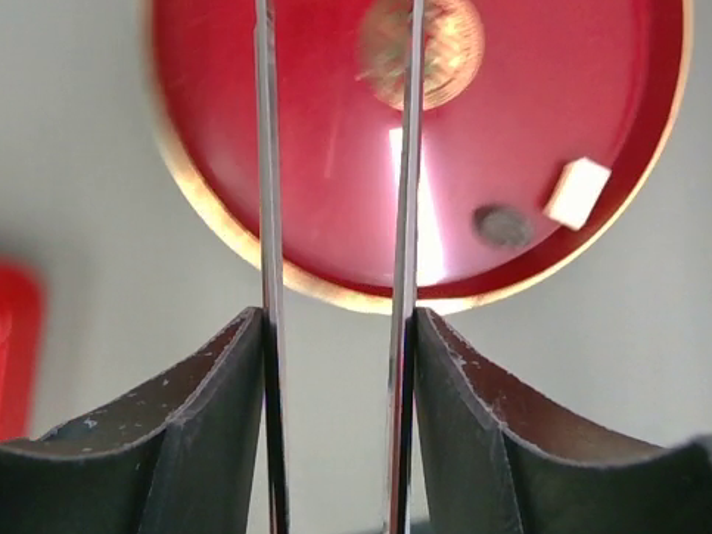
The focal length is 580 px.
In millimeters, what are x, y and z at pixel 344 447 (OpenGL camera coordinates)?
(-8, -116, -379)

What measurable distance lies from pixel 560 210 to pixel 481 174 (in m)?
0.05

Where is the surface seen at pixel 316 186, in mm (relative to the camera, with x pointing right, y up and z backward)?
(-23, 47, -337)

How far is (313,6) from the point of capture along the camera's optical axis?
31.5 cm

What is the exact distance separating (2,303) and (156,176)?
0.10 meters

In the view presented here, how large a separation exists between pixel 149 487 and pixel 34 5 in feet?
1.08

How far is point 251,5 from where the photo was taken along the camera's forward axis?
1.017 ft

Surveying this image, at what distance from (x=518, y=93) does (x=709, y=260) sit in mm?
175

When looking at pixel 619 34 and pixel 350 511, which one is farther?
pixel 350 511

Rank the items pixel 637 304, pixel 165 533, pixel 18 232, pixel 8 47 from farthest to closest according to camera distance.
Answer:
pixel 637 304 > pixel 18 232 > pixel 8 47 > pixel 165 533

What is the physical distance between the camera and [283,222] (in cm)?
33.8

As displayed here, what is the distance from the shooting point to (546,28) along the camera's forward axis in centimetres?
33.5

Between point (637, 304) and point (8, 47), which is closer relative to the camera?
point (8, 47)

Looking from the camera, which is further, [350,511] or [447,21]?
[350,511]

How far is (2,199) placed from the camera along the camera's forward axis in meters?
0.32

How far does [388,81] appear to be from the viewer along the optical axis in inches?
12.98

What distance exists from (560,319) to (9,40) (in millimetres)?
365

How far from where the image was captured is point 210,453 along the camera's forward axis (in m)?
0.09

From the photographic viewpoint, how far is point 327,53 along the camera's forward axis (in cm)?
32.2

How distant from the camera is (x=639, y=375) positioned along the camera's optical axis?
394mm

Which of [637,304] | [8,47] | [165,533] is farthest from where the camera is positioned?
[637,304]

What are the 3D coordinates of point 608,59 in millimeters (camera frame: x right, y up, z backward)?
(153, 126, -343)
